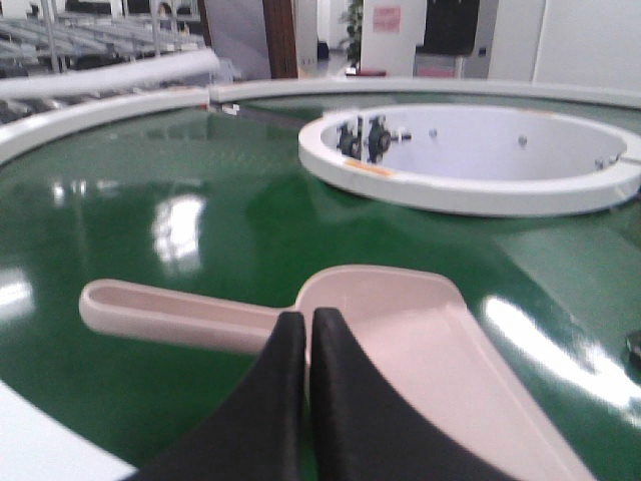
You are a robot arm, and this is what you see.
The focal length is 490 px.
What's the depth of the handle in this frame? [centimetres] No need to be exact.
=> ~27 cm
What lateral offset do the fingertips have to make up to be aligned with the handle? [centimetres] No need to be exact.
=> left by 10 cm
